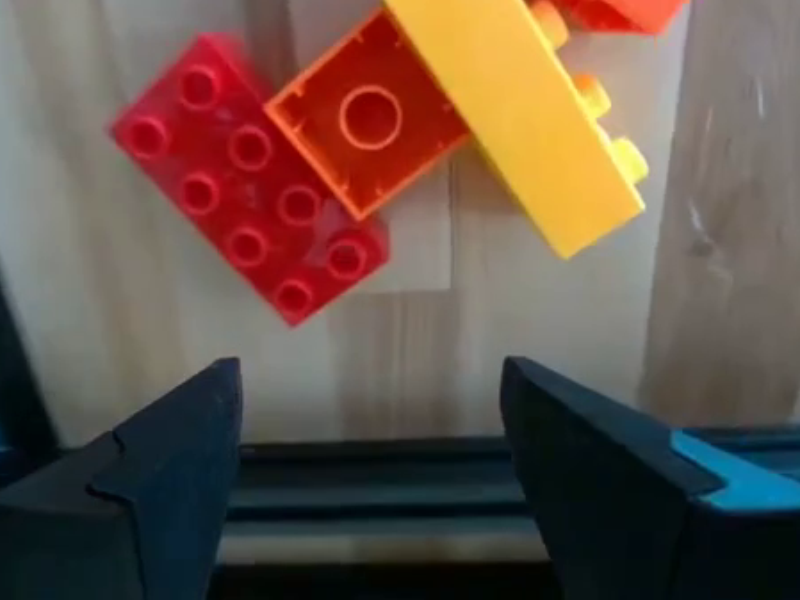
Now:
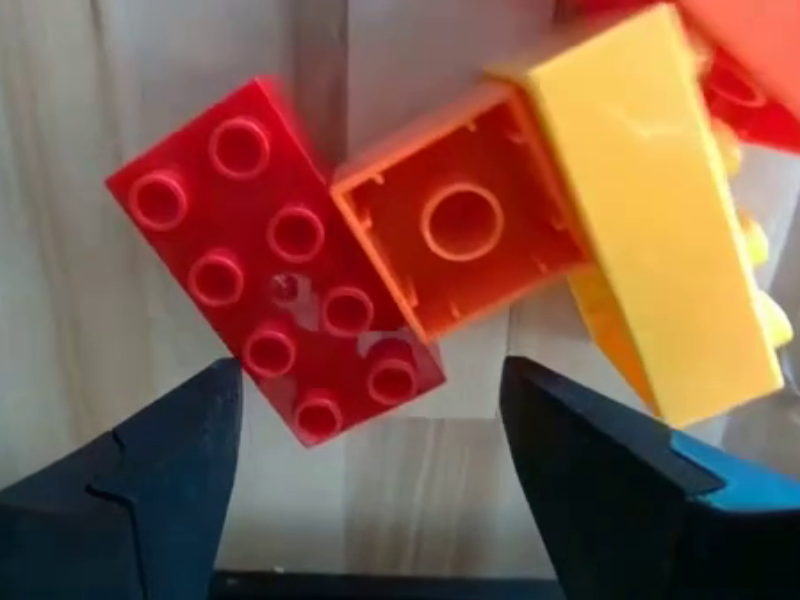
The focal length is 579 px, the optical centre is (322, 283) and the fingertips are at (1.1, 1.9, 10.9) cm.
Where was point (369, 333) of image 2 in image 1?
[319, 220]
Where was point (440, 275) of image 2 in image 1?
[363, 162]
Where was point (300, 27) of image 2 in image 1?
out of view
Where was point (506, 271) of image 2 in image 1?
[413, 151]
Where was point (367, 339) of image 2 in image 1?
[319, 225]
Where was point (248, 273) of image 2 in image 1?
[220, 185]
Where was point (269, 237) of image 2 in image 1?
[231, 154]
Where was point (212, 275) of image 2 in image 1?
[193, 190]
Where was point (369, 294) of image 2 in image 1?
[313, 188]
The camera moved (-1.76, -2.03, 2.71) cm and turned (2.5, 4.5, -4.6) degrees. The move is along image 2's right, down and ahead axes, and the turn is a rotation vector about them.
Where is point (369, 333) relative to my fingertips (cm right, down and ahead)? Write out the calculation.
In image 1: (319, 220)
Lens distortion: small
With the camera's turn undone = (319, 220) rotated by (-2.5, -4.5, 4.6) degrees = (278, 243)
Disparity in x = 278 - 369 = -91 px
Pixels from centre = 278 - 322 = -44 px
Depth = (focal length * move right - pixels from centre * move ahead) / disparity = (579 * (-1.76) - (-44) * 2.71) / (-91) = (-1019.04 - (-119.24)) / (-91) = -899.8 / (-91) = 9.9 cm
Right of the camera = (x - centre x) * depth / focal length = (369 - 322) * 9.9 / 579 = 0.8 cm
Down from the camera = (y - centre y) * depth / focal length = (333 - 283) * 9.9 / 579 = 0.9 cm
From the fingertips = (right, down, depth) - fingertips = (0.8, 0.9, 9.9) - (1.1, 1.9, 10.9) = (-0.3, -1.0, -1.0) cm
Between the fingers? maybe
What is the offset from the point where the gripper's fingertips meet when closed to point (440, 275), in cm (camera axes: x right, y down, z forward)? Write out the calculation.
In image 1: (363, 162)
Lens distortion: small
With the camera's turn undone = (363, 162) rotated by (-2.5, -4.5, 4.6) degrees = (326, 190)
Disparity in x = 326 - 440 = -114 px
Pixels from centre = 326 - 322 = 4 px
Depth = (focal length * move right - pixels from centre * move ahead) / disparity = (579 * (-1.76) - 4 * 2.71) / (-114) = (-1019.04 - 10.84) / (-114) = -1029.88 / (-114) = 9.0 cm
Right of the camera = (x - centre x) * depth / focal length = (440 - 322) * 9.0 / 579 = 1.8 cm
Down from the camera = (y - centre y) * depth / focal length = (275 - 283) * 9.0 / 579 = -0.1 cm
From the fingertips = (right, down, depth) - fingertips = (1.8, -0.1, 9.0) - (1.1, 1.9, 10.9) = (0.7, -2.0, -1.9) cm
Between the fingers? no
